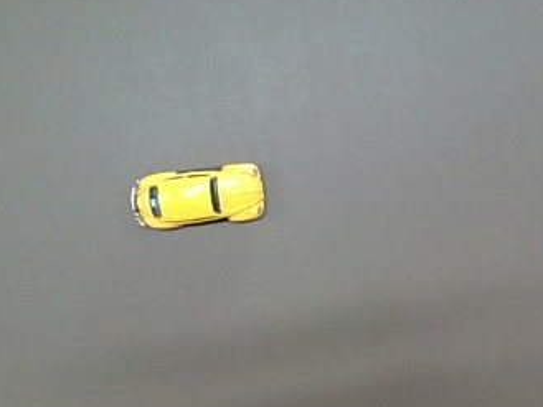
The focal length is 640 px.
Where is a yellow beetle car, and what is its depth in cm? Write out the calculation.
Position in the image: (169, 201)
Edge pixels: (131, 203), (262, 190)
Size in the image = sqrt((262 - 131)^2 + (203 - 190)^2) = 132 px
True size ≈ 11.1 cm
Depth = focal length * true size / size in the image = 640 * 11.1 / 132 = 53.8 cm
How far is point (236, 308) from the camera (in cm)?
57.2
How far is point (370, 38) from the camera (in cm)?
53.1
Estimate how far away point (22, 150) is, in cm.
54.0
